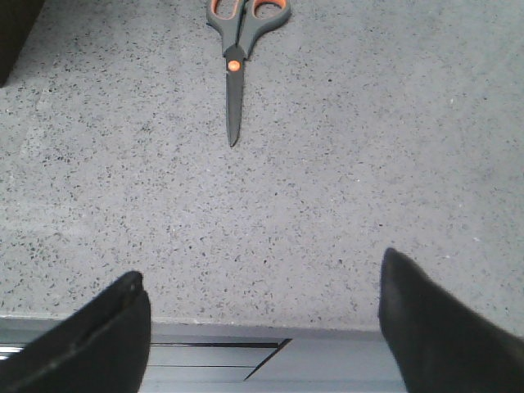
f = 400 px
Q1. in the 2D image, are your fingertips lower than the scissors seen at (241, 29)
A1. Yes.

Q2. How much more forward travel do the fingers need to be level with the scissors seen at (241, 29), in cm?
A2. Looks like 31.0 centimetres.

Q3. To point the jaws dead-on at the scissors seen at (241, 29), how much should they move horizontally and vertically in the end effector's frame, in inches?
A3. You'd move 0.9 inches left and 3.0 inches up.

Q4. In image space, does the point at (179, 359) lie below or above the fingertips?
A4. The point at (179, 359) appears below the fingertips in the image.

